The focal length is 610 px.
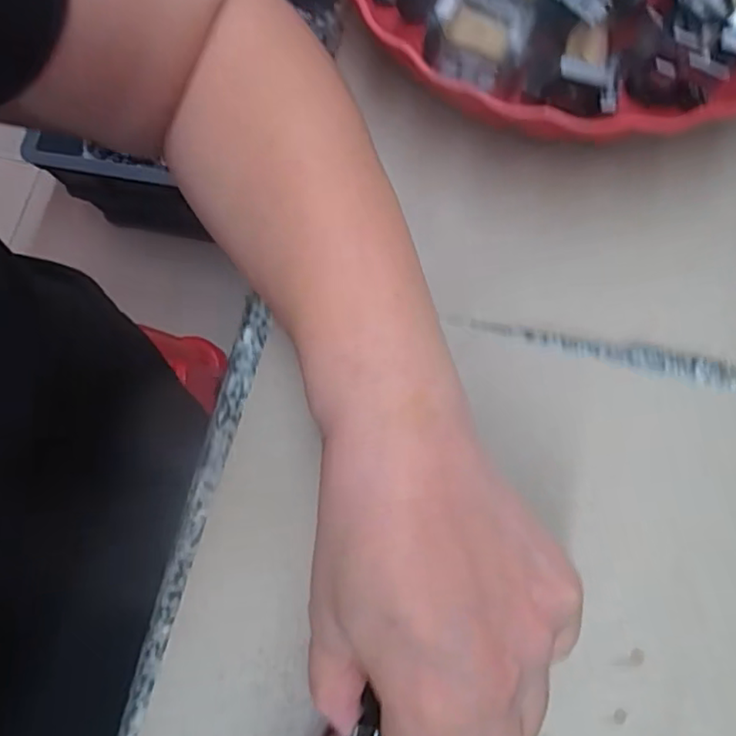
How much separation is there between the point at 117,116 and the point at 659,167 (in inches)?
9.38

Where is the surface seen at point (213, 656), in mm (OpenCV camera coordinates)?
(-59, 110, 250)

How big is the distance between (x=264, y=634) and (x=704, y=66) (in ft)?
0.983

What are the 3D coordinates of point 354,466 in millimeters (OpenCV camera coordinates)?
(-4, 28, 186)

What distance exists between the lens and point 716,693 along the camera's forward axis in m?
0.237

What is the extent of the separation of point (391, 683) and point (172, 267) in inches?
40.21

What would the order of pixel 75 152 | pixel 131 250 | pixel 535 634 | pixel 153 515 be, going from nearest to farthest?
pixel 535 634 < pixel 153 515 < pixel 75 152 < pixel 131 250

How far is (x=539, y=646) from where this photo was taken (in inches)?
7.12

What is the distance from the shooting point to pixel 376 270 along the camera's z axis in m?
0.203

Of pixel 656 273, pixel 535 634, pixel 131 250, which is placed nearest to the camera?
pixel 535 634

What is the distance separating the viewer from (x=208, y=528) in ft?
0.847

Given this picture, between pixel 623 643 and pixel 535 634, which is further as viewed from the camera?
pixel 623 643

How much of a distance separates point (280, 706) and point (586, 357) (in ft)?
0.606

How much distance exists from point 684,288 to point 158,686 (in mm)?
272

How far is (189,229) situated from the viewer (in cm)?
111.1

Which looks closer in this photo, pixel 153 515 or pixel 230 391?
pixel 230 391

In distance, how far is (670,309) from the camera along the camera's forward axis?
26.1 cm

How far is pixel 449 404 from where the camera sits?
19.8cm

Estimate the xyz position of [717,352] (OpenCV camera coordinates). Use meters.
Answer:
(0.153, -0.008, 0.259)

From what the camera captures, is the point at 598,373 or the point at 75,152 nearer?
the point at 598,373

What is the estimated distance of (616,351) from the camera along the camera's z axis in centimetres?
26.0

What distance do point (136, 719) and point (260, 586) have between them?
6.4 cm

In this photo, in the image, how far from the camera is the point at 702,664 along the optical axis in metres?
0.240
